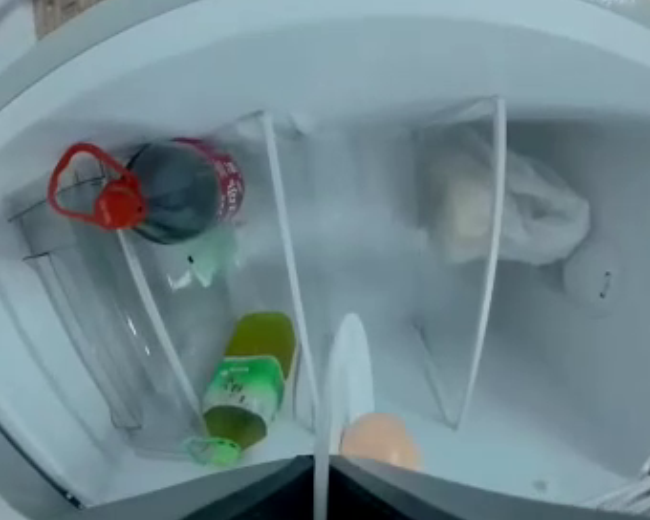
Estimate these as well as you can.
depth from camera for the egg at x=381, y=440
Answer in m. Roughly is fine. Number only.
0.12

depth from camera for the surface at x=543, y=406
Answer in m. Roughly is fine. Number only.
0.35

depth from camera for the surface at x=249, y=368
Answer in m. Roughly is fine. Number only.
0.40

depth from camera for the surface at x=85, y=132
Answer in m. Roughly is fine. Number only.
0.15

depth from camera for the surface at x=448, y=385
Answer in m. Roughly is fine. Number only.
0.43

depth from camera for the surface at x=398, y=329
Answer in m. Roughly is fine. Number only.
0.60

